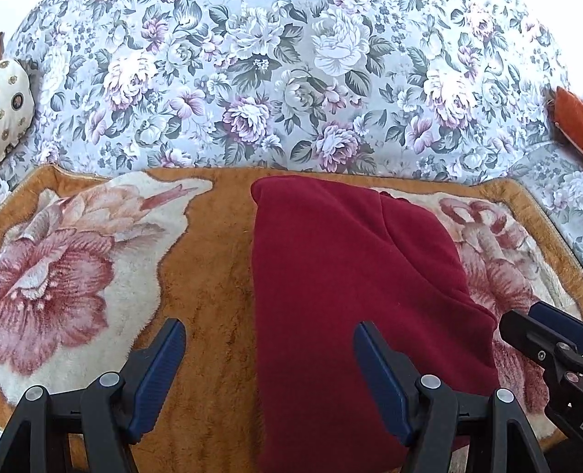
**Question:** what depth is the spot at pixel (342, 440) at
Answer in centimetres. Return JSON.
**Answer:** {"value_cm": 11.7}

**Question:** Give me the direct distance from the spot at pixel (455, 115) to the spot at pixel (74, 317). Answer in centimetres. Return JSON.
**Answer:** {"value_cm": 65.2}

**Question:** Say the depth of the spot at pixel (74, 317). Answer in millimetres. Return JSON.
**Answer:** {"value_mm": 212}

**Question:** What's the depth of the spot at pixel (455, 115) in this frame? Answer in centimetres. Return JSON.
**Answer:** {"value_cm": 43.3}

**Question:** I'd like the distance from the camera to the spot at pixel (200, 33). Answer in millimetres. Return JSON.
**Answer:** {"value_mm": 398}

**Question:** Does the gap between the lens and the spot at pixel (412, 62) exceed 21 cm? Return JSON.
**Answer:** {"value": true}

